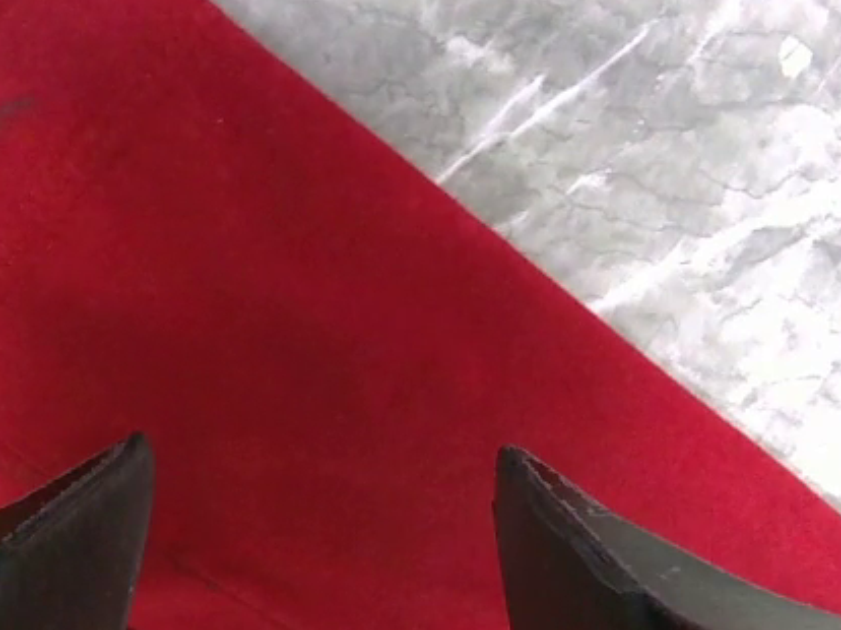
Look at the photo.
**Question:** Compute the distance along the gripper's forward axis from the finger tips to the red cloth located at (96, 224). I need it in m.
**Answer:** 0.025m

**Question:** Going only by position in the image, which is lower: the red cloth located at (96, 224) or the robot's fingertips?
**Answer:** The robot's fingertips

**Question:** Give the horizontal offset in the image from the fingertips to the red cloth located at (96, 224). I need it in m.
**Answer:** Left: 0.039m

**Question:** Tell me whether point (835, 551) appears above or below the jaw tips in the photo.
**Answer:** Below

